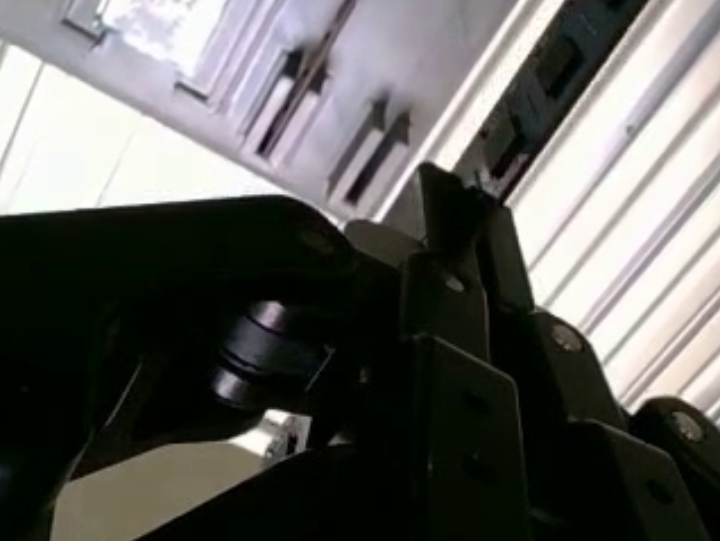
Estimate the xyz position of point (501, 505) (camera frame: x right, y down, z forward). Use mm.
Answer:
(12, 21, 78)

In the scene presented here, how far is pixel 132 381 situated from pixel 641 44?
0.273 m

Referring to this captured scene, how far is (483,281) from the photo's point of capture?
0.135m

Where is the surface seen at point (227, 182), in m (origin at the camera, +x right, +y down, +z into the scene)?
(-0.051, -0.034, 0.352)

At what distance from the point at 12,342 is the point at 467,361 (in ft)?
0.150

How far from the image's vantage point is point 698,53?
31.9cm

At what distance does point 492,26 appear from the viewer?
31.4 centimetres

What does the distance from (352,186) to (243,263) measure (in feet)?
0.756

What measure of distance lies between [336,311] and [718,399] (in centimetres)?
33.3

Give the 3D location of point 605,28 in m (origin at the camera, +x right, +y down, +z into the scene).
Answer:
(0.036, -0.036, 0.129)

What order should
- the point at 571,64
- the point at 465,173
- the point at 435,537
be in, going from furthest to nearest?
the point at 465,173 → the point at 571,64 → the point at 435,537

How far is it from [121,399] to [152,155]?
10.47 inches

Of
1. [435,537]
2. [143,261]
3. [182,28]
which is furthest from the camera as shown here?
[182,28]

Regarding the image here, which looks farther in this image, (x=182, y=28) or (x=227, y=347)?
(x=182, y=28)

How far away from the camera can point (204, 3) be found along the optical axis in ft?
0.992

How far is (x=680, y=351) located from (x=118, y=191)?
0.244 metres

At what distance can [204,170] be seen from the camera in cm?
35.0

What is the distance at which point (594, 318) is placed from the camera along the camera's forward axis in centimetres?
37.5

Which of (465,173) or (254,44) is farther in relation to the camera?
(254,44)

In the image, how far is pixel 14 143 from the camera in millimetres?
348

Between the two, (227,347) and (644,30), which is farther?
(644,30)

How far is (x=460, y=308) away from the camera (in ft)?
0.370

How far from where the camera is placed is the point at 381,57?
1.049 feet
